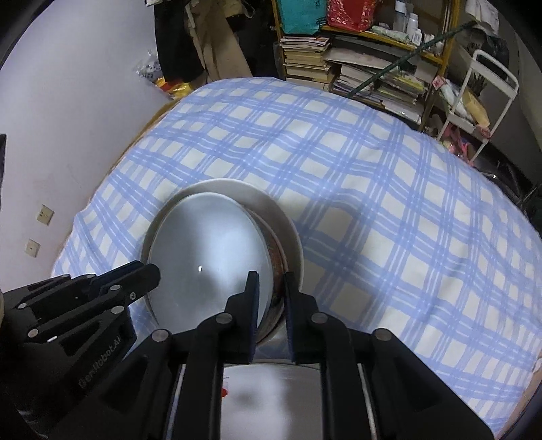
How far is pixel (314,382) from where the picture was taken? No need to be exact. Answer: The z-distance from the camera to pixel (314,382) is 130 millimeters.
Is pixel (338,331) more remote from the camera than pixel (197,217)? Reply YES or NO. Answer: NO.
I need to know: is pixel (153,292) over 200 millimeters from the camera? Reply YES or NO. Answer: NO.
What distance is pixel (245,232) from the camera at? No need to be exact. Answer: In this image, the depth of pixel (245,232) is roughly 133 millimeters.
